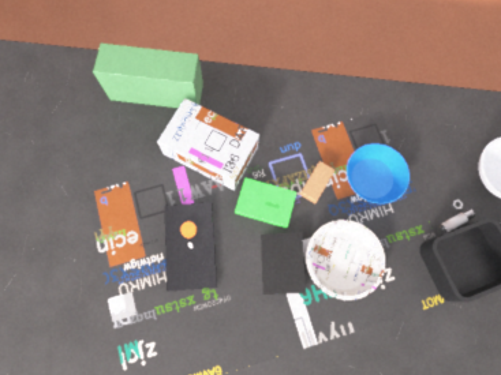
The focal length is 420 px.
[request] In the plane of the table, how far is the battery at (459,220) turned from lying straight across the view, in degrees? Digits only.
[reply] 28
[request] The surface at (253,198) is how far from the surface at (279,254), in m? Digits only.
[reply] 0.09
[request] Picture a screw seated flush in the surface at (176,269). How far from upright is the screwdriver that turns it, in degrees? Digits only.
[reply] 0
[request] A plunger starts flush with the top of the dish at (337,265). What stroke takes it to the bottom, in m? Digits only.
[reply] 0.02
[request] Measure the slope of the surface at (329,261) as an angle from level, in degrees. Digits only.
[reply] 0
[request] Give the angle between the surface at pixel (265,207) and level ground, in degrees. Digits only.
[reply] 3
